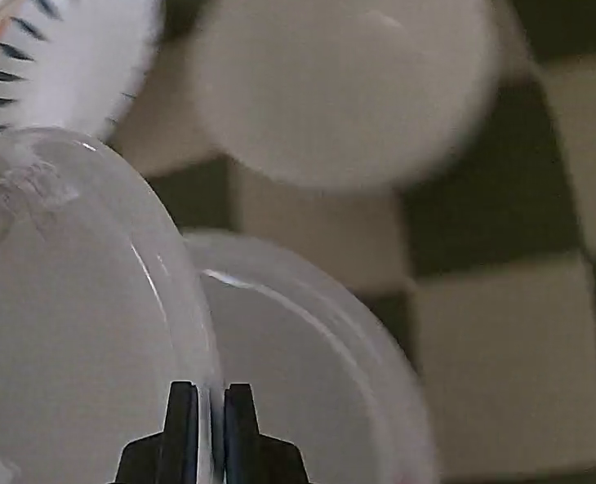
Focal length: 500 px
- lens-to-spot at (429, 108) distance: 7.2 in
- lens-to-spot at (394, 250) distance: 7.9 in
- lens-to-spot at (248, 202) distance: 9.1 in
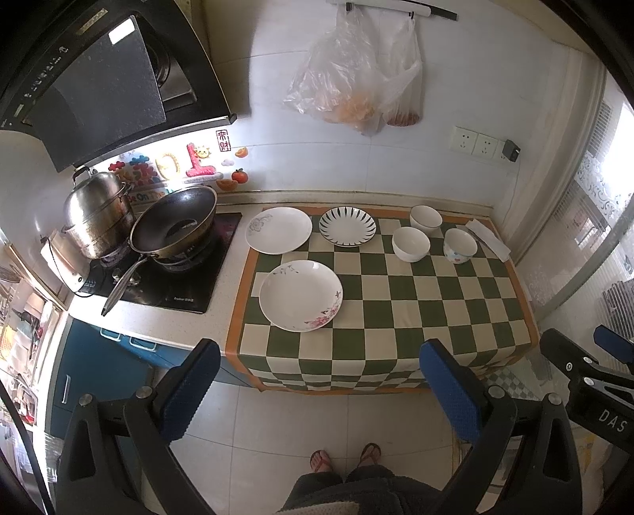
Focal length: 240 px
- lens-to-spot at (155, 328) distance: 22.0 in
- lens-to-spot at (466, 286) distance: 24.6 in
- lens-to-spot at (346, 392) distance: 30.0 in
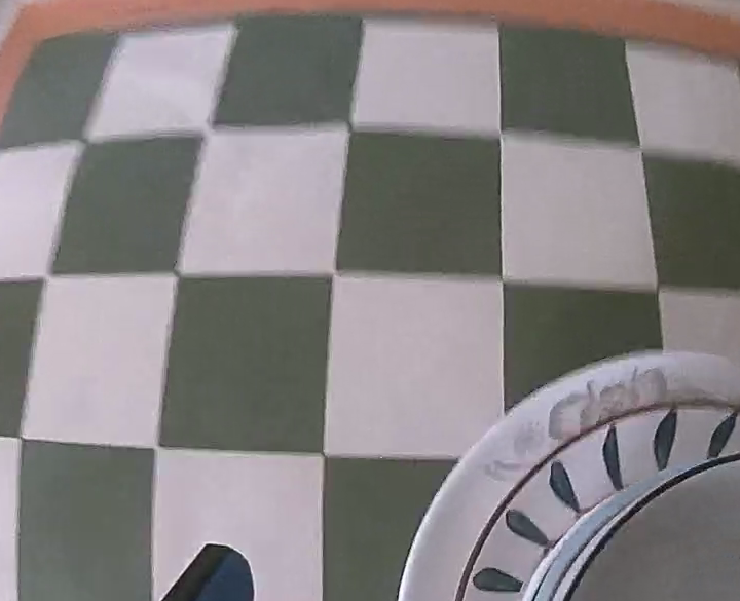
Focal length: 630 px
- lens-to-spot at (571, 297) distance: 10.9 in
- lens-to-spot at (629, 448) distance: 8.6 in
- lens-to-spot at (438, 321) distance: 10.9 in
